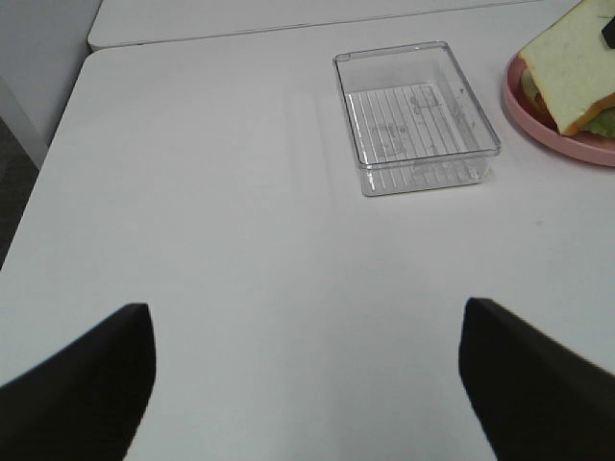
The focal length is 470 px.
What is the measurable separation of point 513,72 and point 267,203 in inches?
12.95

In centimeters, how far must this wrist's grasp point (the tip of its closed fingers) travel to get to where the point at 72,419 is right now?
5.6

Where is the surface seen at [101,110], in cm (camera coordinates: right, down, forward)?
(-25.7, -12.4, 60.1)

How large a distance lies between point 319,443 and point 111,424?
0.875 ft

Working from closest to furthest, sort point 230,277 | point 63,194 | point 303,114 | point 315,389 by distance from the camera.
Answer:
point 315,389
point 230,277
point 63,194
point 303,114

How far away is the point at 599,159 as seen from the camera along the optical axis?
1.535ft

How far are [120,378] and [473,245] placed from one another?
0.381m

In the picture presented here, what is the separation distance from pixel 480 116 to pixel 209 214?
0.289 metres

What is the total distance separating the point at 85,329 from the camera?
1.319 feet

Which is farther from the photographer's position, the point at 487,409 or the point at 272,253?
the point at 272,253

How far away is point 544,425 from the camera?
0.085 metres

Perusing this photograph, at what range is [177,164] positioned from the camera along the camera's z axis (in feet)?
1.728

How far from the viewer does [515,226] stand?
1.446ft

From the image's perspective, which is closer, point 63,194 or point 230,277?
point 230,277

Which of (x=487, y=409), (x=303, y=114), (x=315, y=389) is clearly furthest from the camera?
(x=303, y=114)

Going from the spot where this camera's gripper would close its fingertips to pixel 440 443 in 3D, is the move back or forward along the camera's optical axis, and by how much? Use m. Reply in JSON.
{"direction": "forward", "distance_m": 0.205}

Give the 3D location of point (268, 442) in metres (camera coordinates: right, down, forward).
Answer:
(-0.026, 0.163, 0.334)

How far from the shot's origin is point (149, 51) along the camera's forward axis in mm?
684

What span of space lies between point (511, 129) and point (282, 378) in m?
0.365

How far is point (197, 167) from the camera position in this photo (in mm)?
522

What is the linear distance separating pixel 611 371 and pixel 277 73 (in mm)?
484

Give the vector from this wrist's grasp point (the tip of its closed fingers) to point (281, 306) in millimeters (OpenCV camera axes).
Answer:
(-21, 51, 281)

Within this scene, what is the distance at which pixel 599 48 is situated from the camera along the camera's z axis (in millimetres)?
468

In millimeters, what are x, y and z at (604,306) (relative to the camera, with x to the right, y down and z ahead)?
(239, 78, 382)

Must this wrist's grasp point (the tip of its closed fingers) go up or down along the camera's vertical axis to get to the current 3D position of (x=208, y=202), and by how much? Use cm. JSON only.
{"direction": "up", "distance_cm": 3.9}

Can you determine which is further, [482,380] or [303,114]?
[303,114]

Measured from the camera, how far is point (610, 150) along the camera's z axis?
1.510 feet
